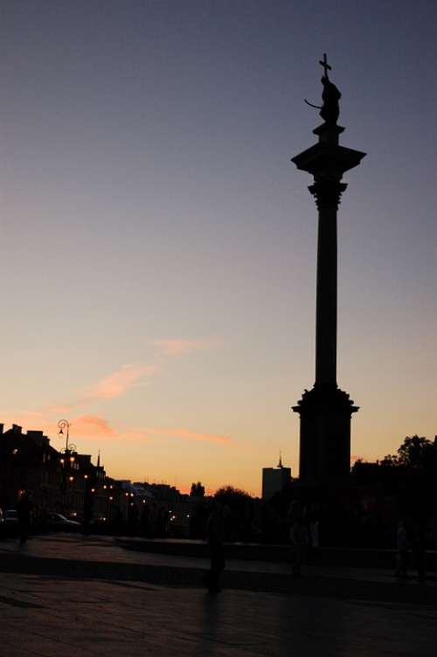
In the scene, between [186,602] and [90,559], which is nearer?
[186,602]

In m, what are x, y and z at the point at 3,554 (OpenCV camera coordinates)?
(-6.20, 6.53, 27.59)

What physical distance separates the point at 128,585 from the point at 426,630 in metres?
6.92

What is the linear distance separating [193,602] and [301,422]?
83.9 ft

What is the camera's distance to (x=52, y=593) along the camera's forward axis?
1511cm

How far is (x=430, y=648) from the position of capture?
10828mm

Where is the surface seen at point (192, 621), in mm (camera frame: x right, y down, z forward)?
(-333, 3789, 12344)

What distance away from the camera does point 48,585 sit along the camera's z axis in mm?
16828

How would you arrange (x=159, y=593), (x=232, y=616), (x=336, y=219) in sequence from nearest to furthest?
(x=232, y=616) < (x=159, y=593) < (x=336, y=219)

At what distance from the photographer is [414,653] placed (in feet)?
33.8

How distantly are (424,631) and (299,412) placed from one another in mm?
28067

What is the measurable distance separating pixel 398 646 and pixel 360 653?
1.05 metres

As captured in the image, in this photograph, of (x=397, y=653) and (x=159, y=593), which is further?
(x=159, y=593)

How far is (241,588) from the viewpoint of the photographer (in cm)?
2017

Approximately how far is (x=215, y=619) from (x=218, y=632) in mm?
1557

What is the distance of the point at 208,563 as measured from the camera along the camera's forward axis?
101 ft

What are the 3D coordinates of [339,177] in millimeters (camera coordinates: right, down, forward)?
(5544, -6905, 43750)

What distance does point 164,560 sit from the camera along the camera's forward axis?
104ft

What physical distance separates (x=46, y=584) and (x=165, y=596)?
239cm

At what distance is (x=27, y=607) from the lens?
12.6 meters

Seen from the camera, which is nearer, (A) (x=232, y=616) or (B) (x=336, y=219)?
(A) (x=232, y=616)

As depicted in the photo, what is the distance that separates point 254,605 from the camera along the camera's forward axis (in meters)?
15.7

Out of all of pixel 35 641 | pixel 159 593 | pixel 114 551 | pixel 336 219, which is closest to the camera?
pixel 35 641
